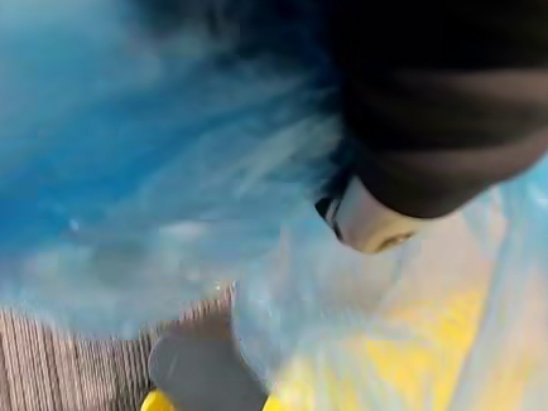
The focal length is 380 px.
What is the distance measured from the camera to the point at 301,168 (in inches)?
3.53

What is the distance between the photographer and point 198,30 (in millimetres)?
66

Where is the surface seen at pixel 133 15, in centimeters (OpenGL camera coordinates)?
(-2.2, 3.0, -6.3)

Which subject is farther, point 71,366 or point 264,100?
point 71,366

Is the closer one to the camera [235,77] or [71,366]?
[235,77]

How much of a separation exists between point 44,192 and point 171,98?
0.096ft

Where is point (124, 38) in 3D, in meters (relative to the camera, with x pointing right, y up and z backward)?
(-0.024, 0.027, -0.064)

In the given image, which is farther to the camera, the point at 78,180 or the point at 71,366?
the point at 71,366

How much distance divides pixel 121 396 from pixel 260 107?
67.0 cm

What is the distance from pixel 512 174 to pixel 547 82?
0.021 meters

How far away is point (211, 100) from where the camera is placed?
74 mm

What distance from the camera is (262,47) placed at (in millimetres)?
70

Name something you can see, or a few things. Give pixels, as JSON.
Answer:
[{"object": "trash can", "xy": [201, 395]}]

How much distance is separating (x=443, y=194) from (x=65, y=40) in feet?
0.232

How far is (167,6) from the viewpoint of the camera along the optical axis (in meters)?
0.063

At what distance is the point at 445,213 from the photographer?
3.26 inches

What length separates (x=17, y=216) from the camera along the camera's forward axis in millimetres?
74

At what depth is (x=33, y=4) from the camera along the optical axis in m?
0.058
